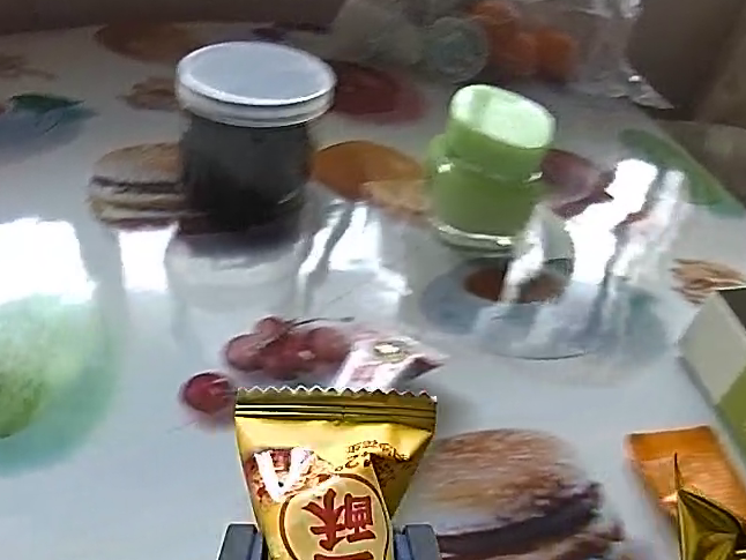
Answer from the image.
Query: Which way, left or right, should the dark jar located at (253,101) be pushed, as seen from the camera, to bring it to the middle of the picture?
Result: right
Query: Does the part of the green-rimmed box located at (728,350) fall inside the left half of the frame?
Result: no
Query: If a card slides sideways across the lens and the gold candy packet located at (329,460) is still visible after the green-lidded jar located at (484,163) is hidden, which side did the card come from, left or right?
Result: right
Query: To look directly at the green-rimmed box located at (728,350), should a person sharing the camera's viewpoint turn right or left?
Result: right
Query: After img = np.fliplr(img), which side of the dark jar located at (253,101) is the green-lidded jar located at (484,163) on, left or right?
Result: left
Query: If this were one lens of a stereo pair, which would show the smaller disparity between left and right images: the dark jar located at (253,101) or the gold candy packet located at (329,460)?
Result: the dark jar
